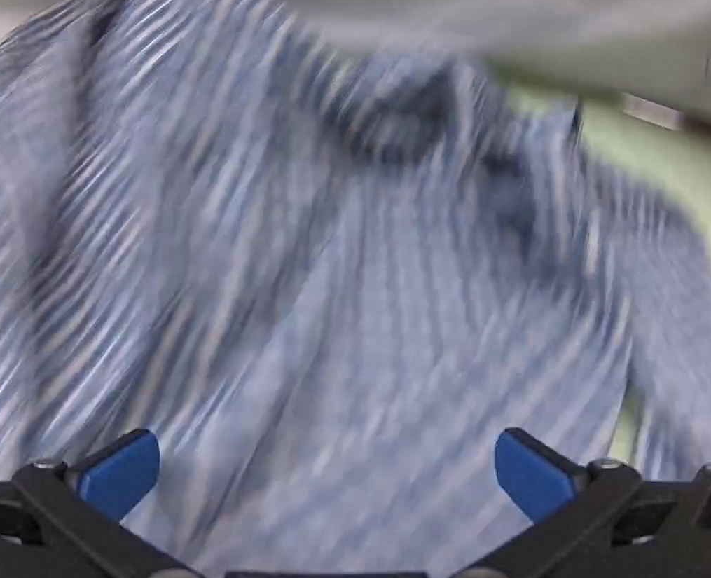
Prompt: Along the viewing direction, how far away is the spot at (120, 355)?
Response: 17.2 cm

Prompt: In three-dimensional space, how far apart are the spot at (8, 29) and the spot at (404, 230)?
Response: 37.4 cm

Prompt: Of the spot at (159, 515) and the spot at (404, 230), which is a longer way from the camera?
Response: The spot at (404, 230)

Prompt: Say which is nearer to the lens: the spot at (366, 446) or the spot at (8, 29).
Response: The spot at (366, 446)

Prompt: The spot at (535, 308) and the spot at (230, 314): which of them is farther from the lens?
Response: The spot at (535, 308)

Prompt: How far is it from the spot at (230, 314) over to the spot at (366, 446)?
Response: 7.0 cm

